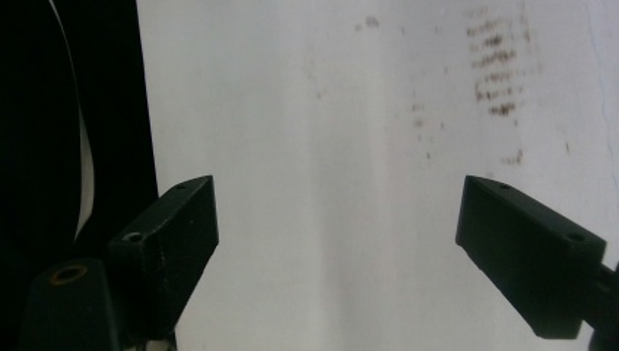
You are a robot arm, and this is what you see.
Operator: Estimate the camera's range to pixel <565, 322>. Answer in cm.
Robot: 6.9 centimetres.
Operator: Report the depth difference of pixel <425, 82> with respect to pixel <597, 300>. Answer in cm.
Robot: 14.6 centimetres.
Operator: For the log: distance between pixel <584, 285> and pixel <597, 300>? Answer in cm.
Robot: 0.3 centimetres.
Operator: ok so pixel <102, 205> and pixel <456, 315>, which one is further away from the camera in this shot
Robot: Pixel <102, 205>.
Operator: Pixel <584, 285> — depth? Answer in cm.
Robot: 6.5 centimetres.
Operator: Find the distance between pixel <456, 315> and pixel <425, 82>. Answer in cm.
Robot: 15.4 centimetres.
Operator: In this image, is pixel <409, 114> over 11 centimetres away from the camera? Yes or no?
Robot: Yes.
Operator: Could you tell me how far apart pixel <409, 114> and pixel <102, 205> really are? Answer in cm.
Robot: 30.0 centimetres.
